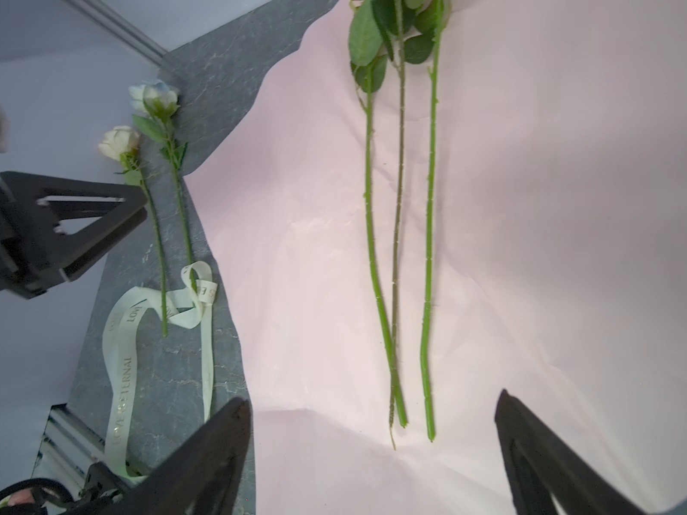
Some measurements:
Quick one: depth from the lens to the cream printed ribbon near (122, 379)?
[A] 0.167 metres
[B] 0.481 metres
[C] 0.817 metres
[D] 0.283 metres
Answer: B
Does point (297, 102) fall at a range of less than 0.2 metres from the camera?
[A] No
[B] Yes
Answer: A
